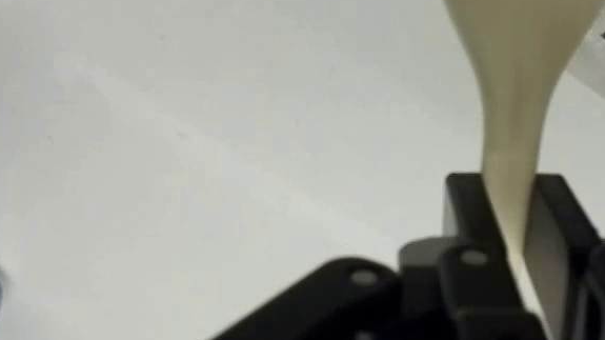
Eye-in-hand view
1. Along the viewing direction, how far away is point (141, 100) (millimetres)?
285 mm
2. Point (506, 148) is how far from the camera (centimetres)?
16.1 cm
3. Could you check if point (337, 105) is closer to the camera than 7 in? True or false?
False
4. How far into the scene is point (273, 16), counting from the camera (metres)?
0.256 m
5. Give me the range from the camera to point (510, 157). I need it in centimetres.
16.1 cm
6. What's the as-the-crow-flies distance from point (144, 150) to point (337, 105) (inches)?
3.1 in
